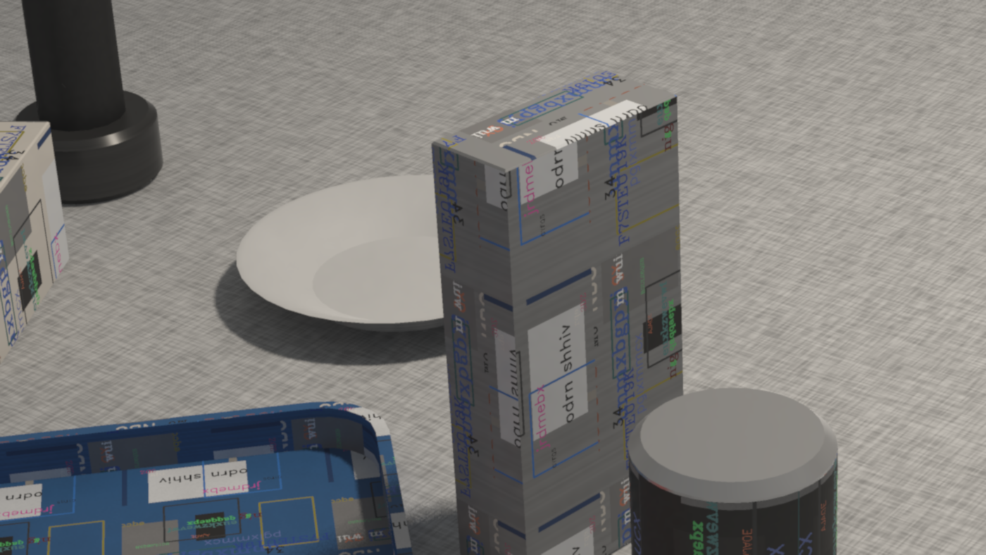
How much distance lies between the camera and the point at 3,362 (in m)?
1.11

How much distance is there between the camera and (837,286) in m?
1.13

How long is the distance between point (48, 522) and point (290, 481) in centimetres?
9.7

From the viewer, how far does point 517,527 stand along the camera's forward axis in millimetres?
910

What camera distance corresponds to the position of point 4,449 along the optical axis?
1004mm

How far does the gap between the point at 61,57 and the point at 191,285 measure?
0.486 feet

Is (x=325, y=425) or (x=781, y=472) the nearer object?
(x=781, y=472)

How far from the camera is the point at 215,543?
0.96 meters

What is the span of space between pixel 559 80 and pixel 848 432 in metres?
0.40

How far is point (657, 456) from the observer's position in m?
0.78

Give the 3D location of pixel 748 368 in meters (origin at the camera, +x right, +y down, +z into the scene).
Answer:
(0.110, 0.039, 1.070)

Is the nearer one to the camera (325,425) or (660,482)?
(660,482)

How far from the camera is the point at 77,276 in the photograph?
118.3cm

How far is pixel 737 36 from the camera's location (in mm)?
1408

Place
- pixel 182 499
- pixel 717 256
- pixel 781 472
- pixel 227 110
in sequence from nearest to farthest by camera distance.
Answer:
pixel 781 472
pixel 182 499
pixel 717 256
pixel 227 110

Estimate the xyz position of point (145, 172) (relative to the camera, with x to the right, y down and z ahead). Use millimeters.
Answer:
(-176, -53, 1262)

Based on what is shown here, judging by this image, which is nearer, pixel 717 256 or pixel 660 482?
pixel 660 482

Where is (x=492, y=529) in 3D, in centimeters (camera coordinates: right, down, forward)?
(0.0, 9.4, 92.2)

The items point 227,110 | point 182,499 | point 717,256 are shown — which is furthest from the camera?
point 227,110

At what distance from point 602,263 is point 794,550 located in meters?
0.16

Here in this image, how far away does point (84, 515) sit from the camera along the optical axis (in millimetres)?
986

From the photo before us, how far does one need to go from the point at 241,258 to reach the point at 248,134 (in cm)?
19.2

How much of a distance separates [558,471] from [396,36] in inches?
22.56
